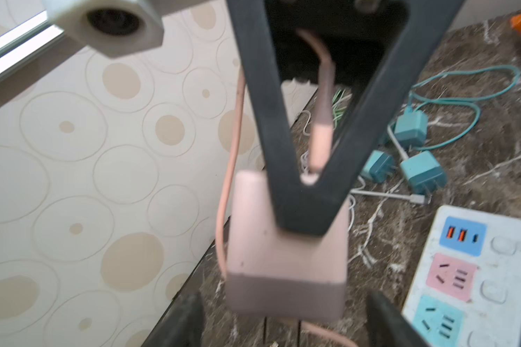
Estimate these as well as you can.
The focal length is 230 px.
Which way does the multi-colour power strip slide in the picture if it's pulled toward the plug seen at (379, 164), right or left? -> left
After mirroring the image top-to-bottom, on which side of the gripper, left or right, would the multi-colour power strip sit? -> right
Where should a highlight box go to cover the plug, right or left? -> right
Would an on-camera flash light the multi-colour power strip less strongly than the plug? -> no
